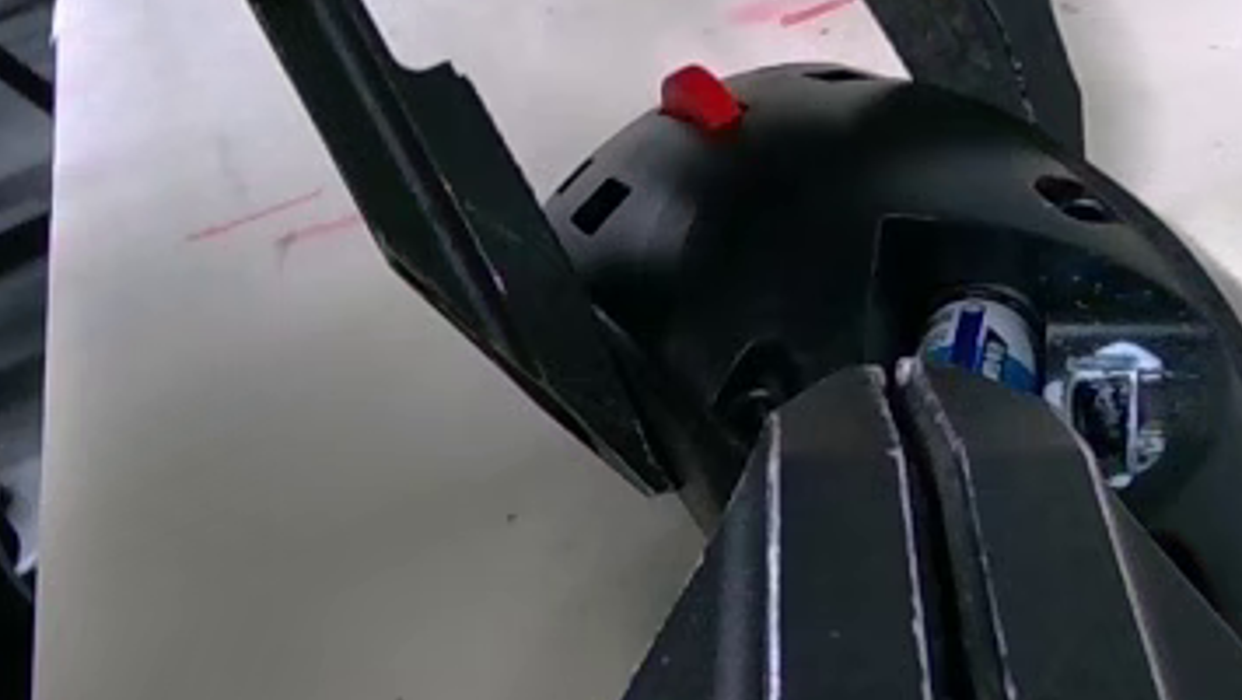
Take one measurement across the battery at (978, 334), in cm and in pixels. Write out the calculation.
Physical size ≈ 1.0 cm
Edges: (933, 320), (1033, 352)
Size in the image = √((1033 − 933)² + (352 − 320)²) = 105 px
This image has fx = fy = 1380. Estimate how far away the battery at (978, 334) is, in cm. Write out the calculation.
Depth = focal length × physical size / size in the image = 1380 × 1.0 / 105 = 13.1 cm
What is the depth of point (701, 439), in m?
0.144
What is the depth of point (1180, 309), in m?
0.140
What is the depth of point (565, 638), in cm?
14.6
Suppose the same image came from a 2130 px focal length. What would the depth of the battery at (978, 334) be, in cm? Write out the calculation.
Depth = focal length × physical size / size in the image = 2130 × 1.0 / 105 = 20.3 cm
